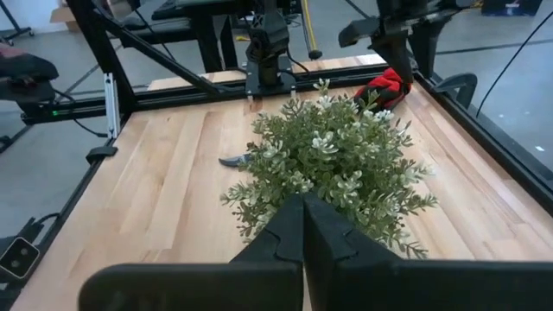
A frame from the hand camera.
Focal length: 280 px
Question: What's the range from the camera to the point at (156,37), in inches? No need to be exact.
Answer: 42 in

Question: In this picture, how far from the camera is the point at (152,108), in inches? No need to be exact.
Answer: 28 in

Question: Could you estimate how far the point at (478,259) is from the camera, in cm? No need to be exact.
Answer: 35 cm

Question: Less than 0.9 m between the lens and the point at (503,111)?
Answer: no

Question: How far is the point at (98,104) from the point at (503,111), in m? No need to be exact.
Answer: 2.50 m

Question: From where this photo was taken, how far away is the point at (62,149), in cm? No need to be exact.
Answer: 216 cm

